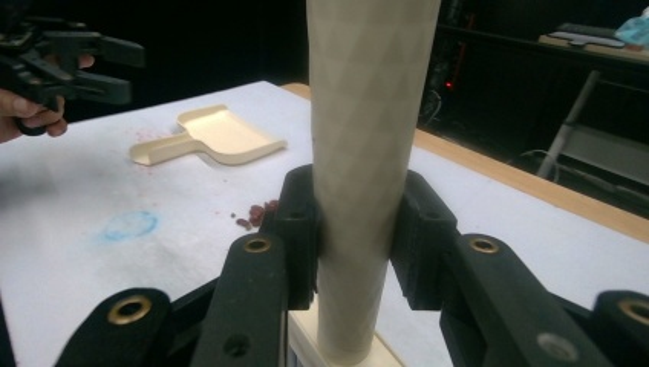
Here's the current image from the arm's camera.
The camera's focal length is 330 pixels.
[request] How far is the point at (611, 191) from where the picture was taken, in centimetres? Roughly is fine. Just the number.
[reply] 163
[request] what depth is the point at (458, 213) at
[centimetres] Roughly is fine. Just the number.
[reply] 39
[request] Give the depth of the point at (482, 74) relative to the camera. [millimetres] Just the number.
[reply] 1786
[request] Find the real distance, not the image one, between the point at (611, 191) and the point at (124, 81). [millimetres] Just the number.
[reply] 2080
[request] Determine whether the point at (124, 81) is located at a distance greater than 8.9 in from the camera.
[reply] yes
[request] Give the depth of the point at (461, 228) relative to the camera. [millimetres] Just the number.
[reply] 363
